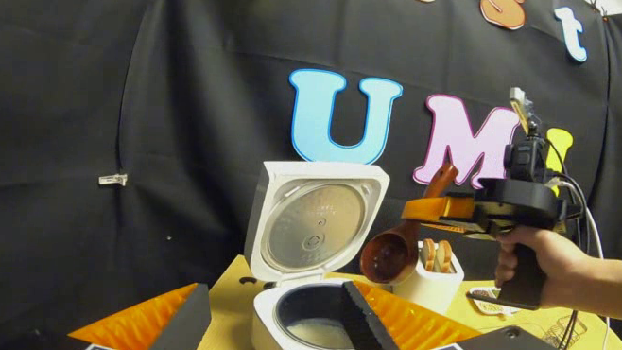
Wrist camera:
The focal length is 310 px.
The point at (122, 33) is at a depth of 66.3 centimetres.
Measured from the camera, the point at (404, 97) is 85.0 centimetres away.
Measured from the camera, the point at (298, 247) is 51.0 centimetres away.
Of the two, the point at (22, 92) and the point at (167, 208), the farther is the point at (167, 208).
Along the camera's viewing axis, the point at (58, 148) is 54.8 centimetres out.
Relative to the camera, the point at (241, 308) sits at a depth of 61.3 centimetres.
